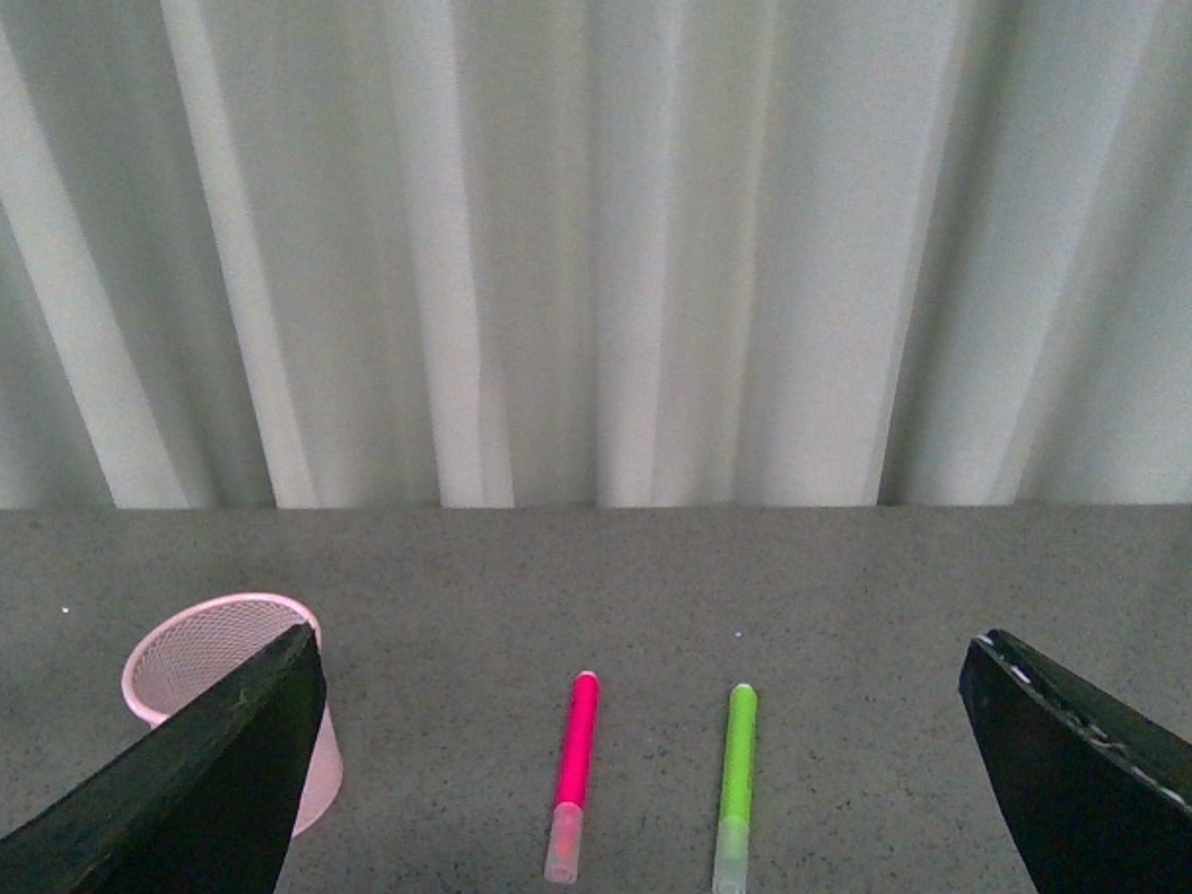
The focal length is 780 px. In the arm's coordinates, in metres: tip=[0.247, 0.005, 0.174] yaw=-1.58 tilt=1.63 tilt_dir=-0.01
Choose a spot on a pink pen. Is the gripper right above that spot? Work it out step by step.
Pink pen: at (586, 701)
Spot straight below the gripper: below the image
Error right in the image ~ -0.006 m
Error up in the image ~ 0.273 m
Image right, in the arm's axes = (cos(yaw), sin(yaw)) = (cos(-1.58), sin(-1.58)) = (-0.009, -1.000)
Image up, in the arm's axes = (-sin(yaw), cos(yaw)) = (1.000, -0.009)
Move = error right * image right + error up * image up = -0.006 * (-0.009, -1.000) + 0.273 * (1.000, -0.009) = (0.273, 0.004) m
Target = tip + move = (0.247, 0.005) + (0.273, 0.004) = (0.520, 0.009) m
Distance to move = sqrt(0.273**2 + 0.004**2) = 0.273 m
Lined up (within 0.02 m)? 0.273 >= 0.02, so no
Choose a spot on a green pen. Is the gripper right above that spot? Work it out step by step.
Green pen: at (742, 722)
Spot straight below the gripper: below the image
Error right in the image ~ 0.084 m
Error up in the image ~ 0.255 m
Image right, in the arm's axes = (cos(yaw), sin(yaw)) = (cos(-1.58), sin(-1.58)) = (-0.009, -1.000)
Image up, in the arm's axes = (-sin(yaw), cos(yaw)) = (1.000, -0.009)
Move = error right * image right + error up * image up = 0.084 * (-0.009, -1.000) + 0.255 * (1.000, -0.009) = (0.254, -0.086) m
Target = tip + move = (0.247, 0.005) + (0.254, -0.086) = (0.501, -0.081) m
Distance to move = sqrt(0.254**2 + (-0.086)**2) = 0.268 m
Lined up (within 0.02 m)? 0.268 >= 0.02, so no
